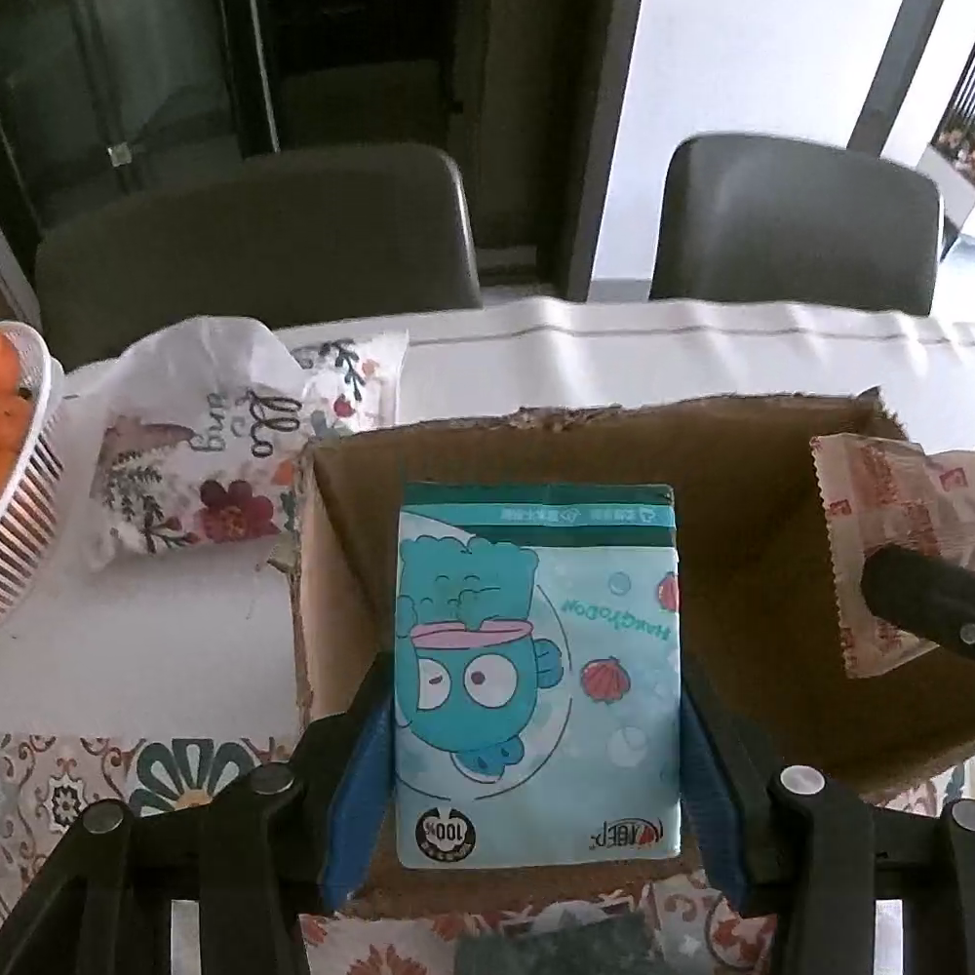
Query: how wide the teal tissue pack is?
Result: 5.0 cm
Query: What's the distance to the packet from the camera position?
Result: 12.8 cm
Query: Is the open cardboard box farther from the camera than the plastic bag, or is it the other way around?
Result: The plastic bag
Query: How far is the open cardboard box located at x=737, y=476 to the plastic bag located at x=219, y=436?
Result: 26.2 cm
